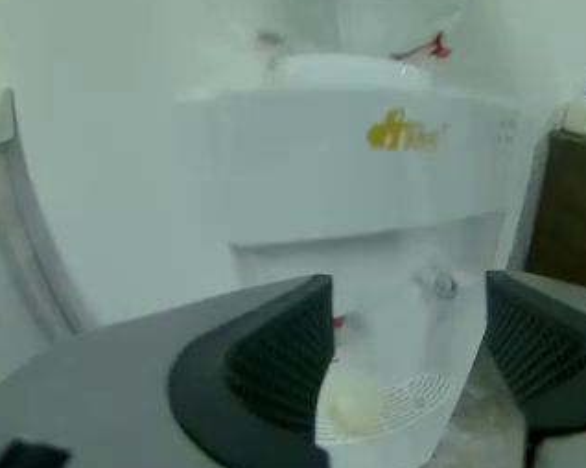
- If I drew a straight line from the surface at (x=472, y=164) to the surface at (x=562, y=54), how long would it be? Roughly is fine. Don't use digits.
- Sixty-three centimetres.
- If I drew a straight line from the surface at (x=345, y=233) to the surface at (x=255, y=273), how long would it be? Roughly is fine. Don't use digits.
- Eight centimetres.
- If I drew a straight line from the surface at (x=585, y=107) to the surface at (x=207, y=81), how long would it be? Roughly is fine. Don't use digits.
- Eighty-four centimetres.
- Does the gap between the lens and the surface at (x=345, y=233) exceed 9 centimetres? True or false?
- True.
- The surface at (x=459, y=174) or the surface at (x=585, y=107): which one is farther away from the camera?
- The surface at (x=585, y=107).
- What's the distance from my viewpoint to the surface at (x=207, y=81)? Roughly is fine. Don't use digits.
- Thirty-six centimetres.
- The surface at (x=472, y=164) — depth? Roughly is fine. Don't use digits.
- Nineteen centimetres.
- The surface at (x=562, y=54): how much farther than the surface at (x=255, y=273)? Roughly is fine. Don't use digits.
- Twelve centimetres.
